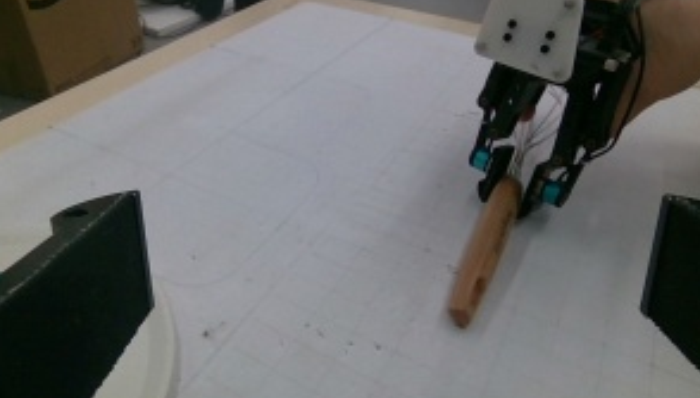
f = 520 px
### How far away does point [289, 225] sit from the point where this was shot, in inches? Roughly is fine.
About 13 in.

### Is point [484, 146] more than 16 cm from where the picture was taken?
Yes.

